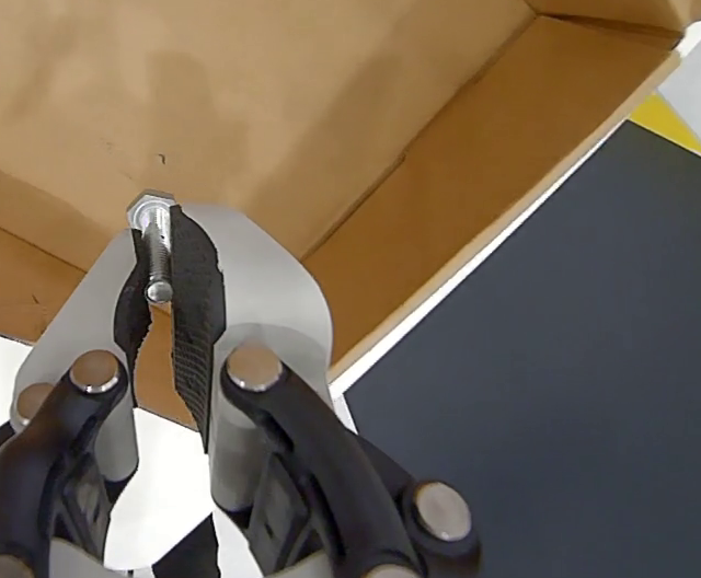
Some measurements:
Q1. Can you tell how far point (278,485) is from the camera (centimeters)? A rough figure will do.
A1. 8

Q2. Which is nearer to the camera, would you say: point (512,257) or point (136,165)?
A2. point (136,165)

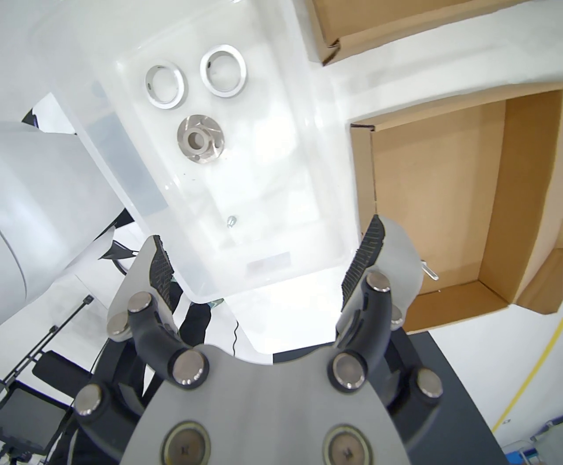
Q3. Can you tell how far point (96,296) is from the camera (centimeters)? A rough figure will do.
A3. 136

Q4. Which is nearer to the camera, would you say: point (422,136) or point (457,315)?
A4. point (422,136)

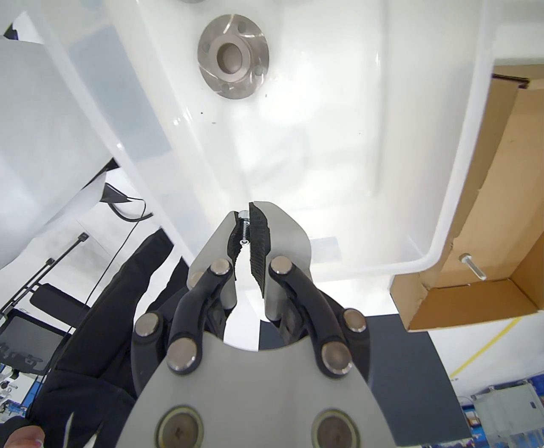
Q5. Can you tell how far point (271,15) is from the camera (centimeters)? A rough figure will do.
A5. 14

Q6. Which is nearer to the camera, would you say: point (406,395) or point (188,208)?
A6. point (188,208)

